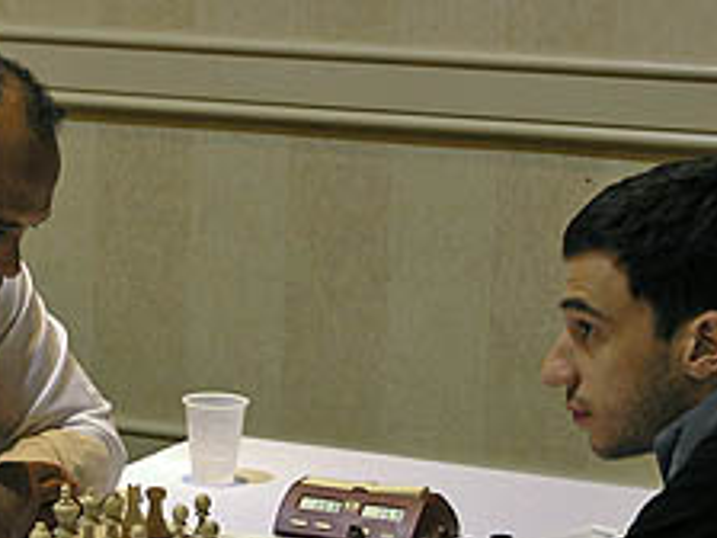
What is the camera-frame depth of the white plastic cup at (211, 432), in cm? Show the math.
Edge pixels: (215, 391), (215, 486)
Physical span across the view ≈ 13.3 cm
Apparent span = 486 − 391 = 95 px
Focal length ≈ 1990 px
Distance = focal length × physical span / apparent span = 1990 × 13.3 / 95 = 278.6 cm
